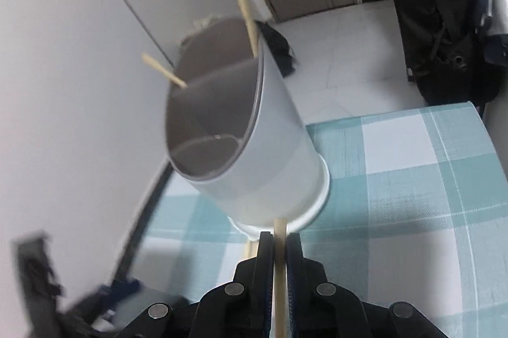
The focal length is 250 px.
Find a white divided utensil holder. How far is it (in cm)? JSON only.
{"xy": [258, 154], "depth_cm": 16.0}
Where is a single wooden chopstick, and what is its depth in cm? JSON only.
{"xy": [280, 299], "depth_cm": 11.4}
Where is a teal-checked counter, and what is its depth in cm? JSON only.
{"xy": [415, 202], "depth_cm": 19.5}
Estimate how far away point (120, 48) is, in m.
0.876
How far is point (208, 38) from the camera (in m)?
0.181
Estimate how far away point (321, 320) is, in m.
0.069
